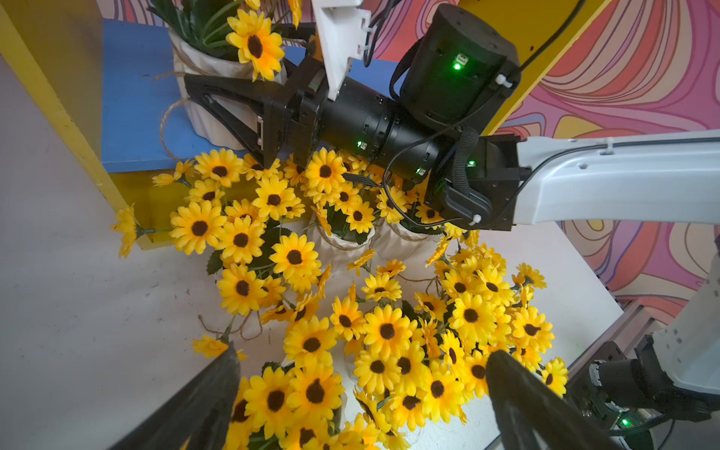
Must the jaws be moved left so they line up with the outer pot seen at column 191, row 61?
Answer: Yes
In image terms, is the sunflower seen at column 198, row 222 left of the end effector?
Answer: Yes
Is the blue board seen at column 138, row 99 positioned to the left or right of the gripper in this frame? Reply in plain English.
Answer: The blue board seen at column 138, row 99? left.
How much more forward travel do the fingers need to be level with the outer pot seen at column 191, row 61 in mm? Reply in plain English.
Answer: About 156 mm.
Report the blue board seen at column 138, row 99's offset above or below the gripper's aim line in the gripper's frame. [mm] Reply in plain English.
Answer: Estimate: 77 mm up.
Please tell me the depth of the blue board seen at column 138, row 99 as seen from the camera. [mm] Reply in plain English.
Answer: The camera is 237 mm from the blue board seen at column 138, row 99.
